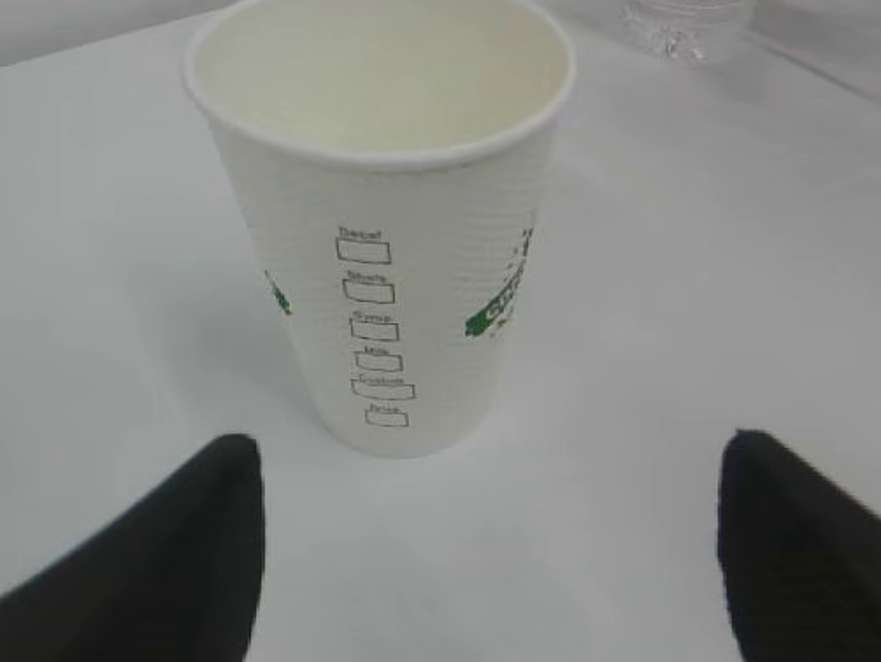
The along-axis distance from the fingertips to the paper cup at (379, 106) works out to 15 cm.
Centering the tool tip on the paper cup calls for a sideways translation of 3 cm to the left.
In my own camera frame, to point at the paper cup I have to go up.
